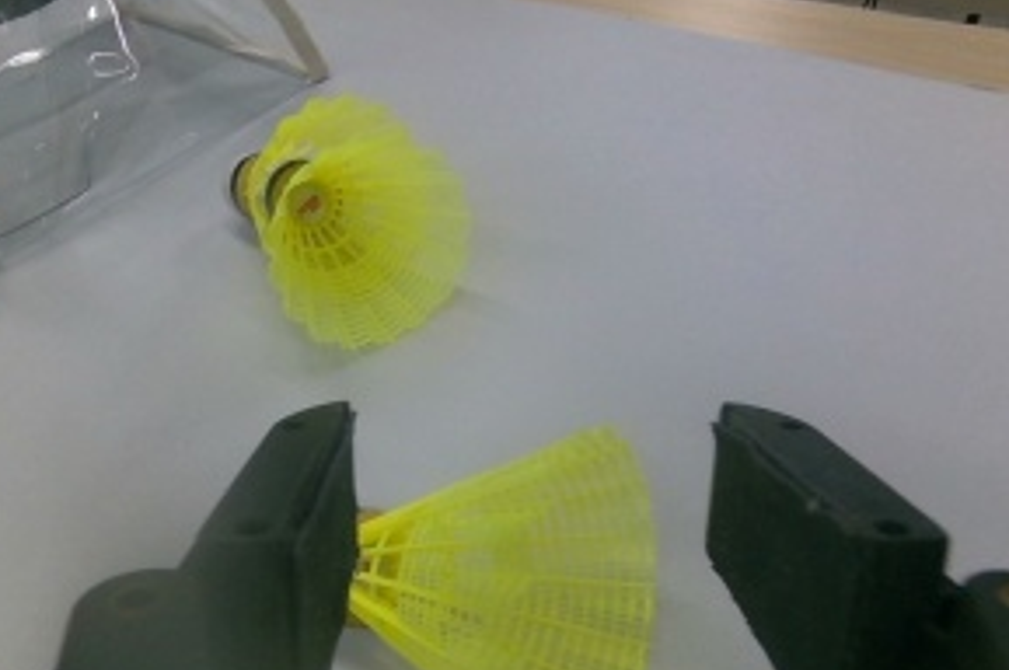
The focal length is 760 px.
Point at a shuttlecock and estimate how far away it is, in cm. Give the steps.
Position in the image: (347, 193)
Edge pixels: (269, 140), (439, 310)
Size in the image = sqrt((439 - 269)^2 + (310 - 140)^2) = 240 px
True size: about 7.7 cm
Distance = focal length * true size / size in the image = 760 * 7.7 / 240 = 24.4 cm
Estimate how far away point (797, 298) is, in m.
0.230
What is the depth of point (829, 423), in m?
0.198
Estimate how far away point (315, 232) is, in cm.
26.6
